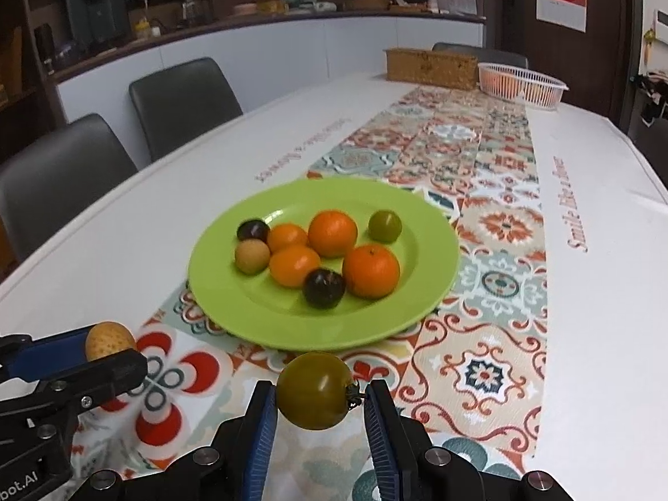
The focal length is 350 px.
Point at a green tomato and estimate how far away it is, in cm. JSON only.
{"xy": [315, 398], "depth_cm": 11.2}
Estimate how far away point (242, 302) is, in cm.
24.5
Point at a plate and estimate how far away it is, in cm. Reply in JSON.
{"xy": [230, 308], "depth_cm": 23.9}
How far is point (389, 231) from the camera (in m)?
0.284
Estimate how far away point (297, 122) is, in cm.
59.7
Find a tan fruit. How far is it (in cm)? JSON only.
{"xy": [109, 339], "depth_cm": 13.5}
